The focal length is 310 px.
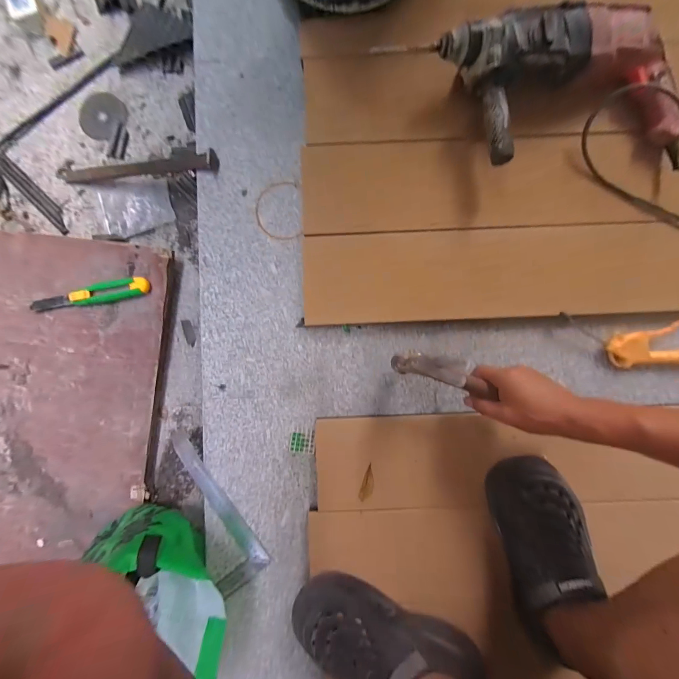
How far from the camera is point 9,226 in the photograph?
0.609m

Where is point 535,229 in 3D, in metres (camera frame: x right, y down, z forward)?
(0.325, -0.181, 0.514)

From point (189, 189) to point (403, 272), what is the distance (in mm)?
447

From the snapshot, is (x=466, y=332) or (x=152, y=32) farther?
(x=152, y=32)

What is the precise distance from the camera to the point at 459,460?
1.679 ft

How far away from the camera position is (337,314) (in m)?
0.534

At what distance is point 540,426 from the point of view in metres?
0.369

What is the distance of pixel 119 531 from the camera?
0.505 metres

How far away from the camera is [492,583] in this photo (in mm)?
498

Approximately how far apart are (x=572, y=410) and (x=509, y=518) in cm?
21.1

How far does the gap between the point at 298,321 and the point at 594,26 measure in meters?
0.600

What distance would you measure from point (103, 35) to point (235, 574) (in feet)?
3.429

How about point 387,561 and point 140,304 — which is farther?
point 140,304

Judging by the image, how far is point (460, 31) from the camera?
43.3cm

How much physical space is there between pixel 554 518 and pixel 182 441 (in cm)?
57.9

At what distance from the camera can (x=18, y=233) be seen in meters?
0.595

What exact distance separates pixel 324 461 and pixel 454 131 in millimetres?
549

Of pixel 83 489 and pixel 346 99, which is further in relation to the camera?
pixel 83 489

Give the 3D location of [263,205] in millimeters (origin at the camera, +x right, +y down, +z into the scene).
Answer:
(-132, -233, 541)

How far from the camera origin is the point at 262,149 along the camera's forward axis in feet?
1.781

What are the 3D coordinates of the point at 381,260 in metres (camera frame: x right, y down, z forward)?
(0.074, -0.139, 0.544)
